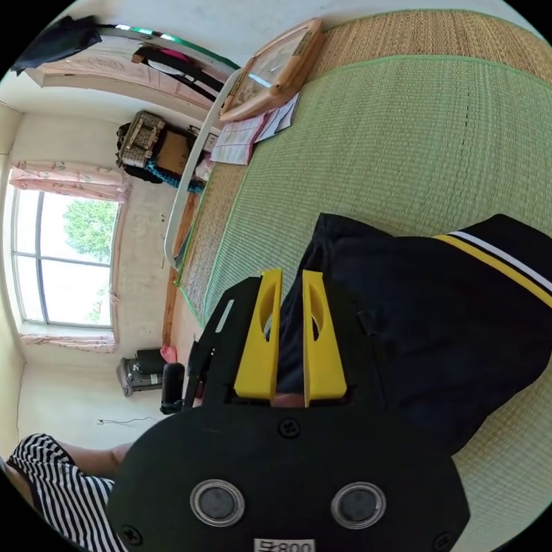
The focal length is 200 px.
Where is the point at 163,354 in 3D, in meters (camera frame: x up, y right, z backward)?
(-1.235, -1.808, -2.708)

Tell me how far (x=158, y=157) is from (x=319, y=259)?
1984 millimetres

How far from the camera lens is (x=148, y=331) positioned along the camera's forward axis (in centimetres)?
278.9

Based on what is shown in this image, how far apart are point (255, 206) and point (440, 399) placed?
1.398 ft

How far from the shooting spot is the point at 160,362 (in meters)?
2.765

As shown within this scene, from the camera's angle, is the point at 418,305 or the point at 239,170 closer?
the point at 418,305

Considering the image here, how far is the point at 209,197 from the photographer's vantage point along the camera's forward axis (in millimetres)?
617

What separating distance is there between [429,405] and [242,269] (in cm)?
38.1

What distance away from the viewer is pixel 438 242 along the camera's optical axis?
0.418 feet

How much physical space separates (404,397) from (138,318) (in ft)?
11.134

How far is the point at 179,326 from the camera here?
2.681 m

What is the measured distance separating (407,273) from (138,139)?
2.059 m

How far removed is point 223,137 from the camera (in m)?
0.569

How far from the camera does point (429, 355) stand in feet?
0.427

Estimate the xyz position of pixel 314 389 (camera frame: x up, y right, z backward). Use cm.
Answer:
(-3.9, 1.3, -6.0)

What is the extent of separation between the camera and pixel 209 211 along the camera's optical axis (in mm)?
600

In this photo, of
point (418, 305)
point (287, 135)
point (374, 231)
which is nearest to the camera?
point (418, 305)

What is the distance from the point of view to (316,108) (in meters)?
0.285

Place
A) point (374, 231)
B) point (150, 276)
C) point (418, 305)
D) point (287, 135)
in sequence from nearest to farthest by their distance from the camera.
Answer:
point (418, 305) → point (374, 231) → point (287, 135) → point (150, 276)

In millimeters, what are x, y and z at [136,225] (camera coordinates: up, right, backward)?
(635, -1766, -2084)

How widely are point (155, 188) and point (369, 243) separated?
103.04 inches

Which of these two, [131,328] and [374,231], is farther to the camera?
[131,328]

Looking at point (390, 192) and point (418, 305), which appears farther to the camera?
point (390, 192)
